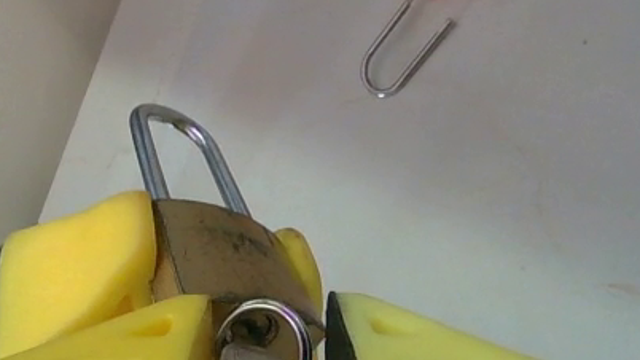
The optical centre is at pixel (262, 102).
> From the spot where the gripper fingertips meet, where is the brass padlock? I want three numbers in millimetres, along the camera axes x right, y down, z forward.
(-9, -8, 12)
